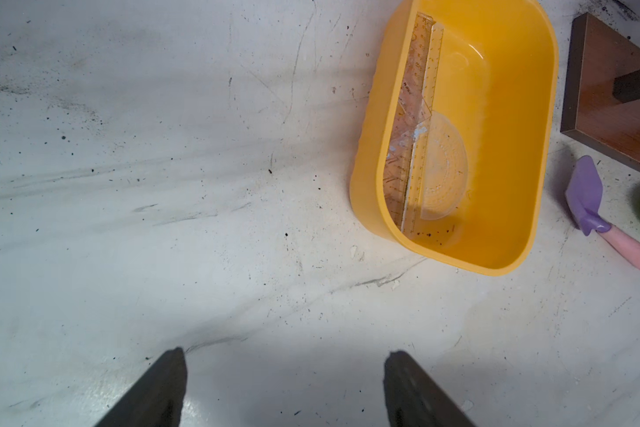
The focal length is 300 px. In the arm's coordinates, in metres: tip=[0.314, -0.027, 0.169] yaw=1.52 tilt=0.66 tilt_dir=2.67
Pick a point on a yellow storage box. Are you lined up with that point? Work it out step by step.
Yellow storage box: pixel (372, 187)
Where the gripper would land if lowered vertically: (232, 290)
Gap right in the image ≈ 0.094 m
Gap up in the image ≈ 0.074 m
Image right, in the arm's axes = (cos(yaw), sin(yaw)) = (cos(1.52), sin(1.52)) = (0.051, 0.999)
Image up, in the arm's axes = (-sin(yaw), cos(yaw)) = (-0.999, 0.051)
Move = gap right × image right + gap up × image up = 0.094 × (0.051, 0.999) + 0.074 × (-0.999, 0.051) = (-0.069, 0.098) m
New position = tip + move = (0.314, -0.027) + (-0.069, 0.098) = (0.245, 0.071) m
Length of the move = √((-0.069)² + 0.098²) = 0.120 m
Lined up (within 0.02 m)? 0.120 ≥ 0.02, so no
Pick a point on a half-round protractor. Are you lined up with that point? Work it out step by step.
Half-round protractor: pixel (445, 169)
Where the gripper would land if lowered vertically: (232, 290)
Gap right in the image ≈ 0.217 m
Gap up in the image ≈ 0.106 m
Image right, in the arm's axes = (cos(yaw), sin(yaw)) = (cos(1.52), sin(1.52)) = (0.051, 0.999)
Image up, in the arm's axes = (-sin(yaw), cos(yaw)) = (-0.999, 0.051)
Move = gap right × image right + gap up × image up = 0.217 × (0.051, 0.999) + 0.106 × (-0.999, 0.051) = (-0.095, 0.222) m
New position = tip + move = (0.314, -0.027) + (-0.095, 0.222) = (0.219, 0.195) m
Length of the move = √((-0.095)² + 0.222²) = 0.241 m
Lined up (within 0.02 m)? 0.241 ≥ 0.02, so no
